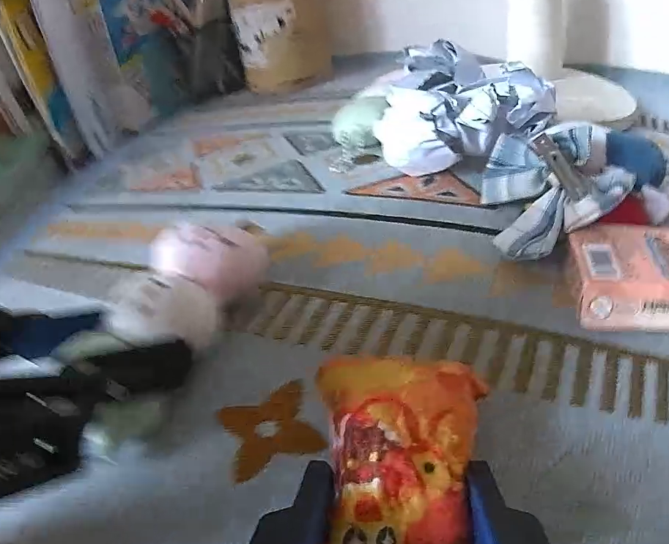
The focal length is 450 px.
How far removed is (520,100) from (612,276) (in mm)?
112

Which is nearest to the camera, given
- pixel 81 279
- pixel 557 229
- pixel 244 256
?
pixel 557 229

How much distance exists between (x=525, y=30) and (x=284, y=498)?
0.374 meters

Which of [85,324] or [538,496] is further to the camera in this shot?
[85,324]

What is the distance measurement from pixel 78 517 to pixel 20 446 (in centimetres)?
7.7

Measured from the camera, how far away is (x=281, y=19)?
1.310 ft

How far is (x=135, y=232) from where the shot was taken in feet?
0.935

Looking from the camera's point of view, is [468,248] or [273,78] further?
[273,78]

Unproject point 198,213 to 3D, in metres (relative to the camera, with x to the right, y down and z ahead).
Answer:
(-0.087, -0.039, 0.280)

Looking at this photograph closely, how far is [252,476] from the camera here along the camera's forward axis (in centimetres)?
13.3

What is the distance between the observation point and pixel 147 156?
1.336ft

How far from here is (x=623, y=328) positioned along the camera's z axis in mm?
144

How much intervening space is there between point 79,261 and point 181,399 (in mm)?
174

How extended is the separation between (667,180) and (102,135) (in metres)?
0.537

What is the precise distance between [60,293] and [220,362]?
156 mm

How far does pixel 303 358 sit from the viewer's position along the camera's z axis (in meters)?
0.168

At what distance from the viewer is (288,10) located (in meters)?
0.396

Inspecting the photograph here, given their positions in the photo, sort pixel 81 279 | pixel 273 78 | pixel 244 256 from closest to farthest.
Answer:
pixel 244 256, pixel 81 279, pixel 273 78

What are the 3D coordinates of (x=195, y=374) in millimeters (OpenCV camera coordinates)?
(-57, 39, 173)

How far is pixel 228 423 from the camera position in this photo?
151mm

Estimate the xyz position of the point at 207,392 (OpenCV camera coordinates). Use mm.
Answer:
(-50, 44, 165)

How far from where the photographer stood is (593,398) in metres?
0.127

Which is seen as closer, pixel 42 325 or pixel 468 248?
pixel 42 325
